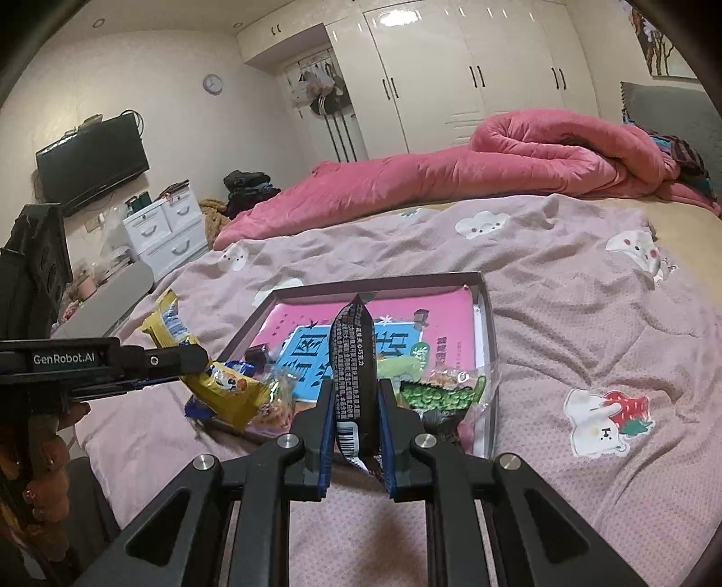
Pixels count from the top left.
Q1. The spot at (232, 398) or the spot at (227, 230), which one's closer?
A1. The spot at (232, 398)

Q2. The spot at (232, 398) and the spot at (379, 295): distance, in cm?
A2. 24.1 centimeters

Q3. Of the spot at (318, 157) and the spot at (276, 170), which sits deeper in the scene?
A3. The spot at (318, 157)

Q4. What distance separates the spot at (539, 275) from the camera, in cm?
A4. 27.4 centimeters

